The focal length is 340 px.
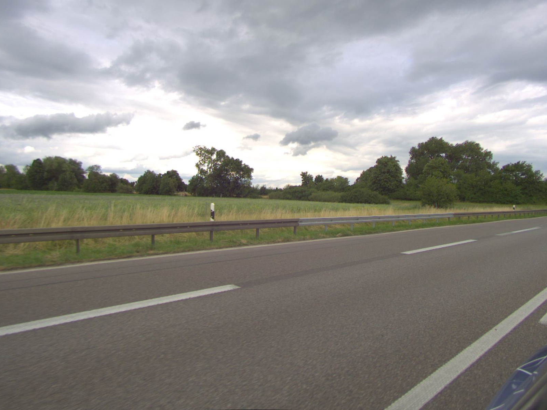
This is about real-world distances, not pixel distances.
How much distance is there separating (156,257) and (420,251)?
749 centimetres

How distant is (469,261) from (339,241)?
4.39 meters

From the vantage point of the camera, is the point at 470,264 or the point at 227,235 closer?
the point at 470,264

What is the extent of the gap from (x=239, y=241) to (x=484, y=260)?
692cm

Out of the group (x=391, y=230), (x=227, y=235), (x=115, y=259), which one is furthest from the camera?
(x=391, y=230)

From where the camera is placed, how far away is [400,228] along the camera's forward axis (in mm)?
18190

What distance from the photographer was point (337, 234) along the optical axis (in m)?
14.8

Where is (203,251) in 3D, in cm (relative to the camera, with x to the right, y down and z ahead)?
(-196, 125, 936)

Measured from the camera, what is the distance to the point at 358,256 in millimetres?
9309

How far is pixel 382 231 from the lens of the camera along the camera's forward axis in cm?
1658

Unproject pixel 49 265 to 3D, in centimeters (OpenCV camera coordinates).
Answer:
(-486, 127, 711)

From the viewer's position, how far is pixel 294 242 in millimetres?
12039

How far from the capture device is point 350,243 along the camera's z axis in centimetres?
1213

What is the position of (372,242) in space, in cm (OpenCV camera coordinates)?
(353, 128, 1239)

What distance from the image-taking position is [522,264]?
8.63 meters

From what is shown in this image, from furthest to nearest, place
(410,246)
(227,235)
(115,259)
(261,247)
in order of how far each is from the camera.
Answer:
(227,235) → (410,246) → (261,247) → (115,259)

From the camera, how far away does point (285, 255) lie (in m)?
9.21

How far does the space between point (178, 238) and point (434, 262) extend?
757cm

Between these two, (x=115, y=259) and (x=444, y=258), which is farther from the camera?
(x=444, y=258)

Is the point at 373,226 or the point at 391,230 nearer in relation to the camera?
the point at 391,230

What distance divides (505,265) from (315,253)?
14.5 feet

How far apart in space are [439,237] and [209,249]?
968 centimetres

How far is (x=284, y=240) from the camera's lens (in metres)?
12.2
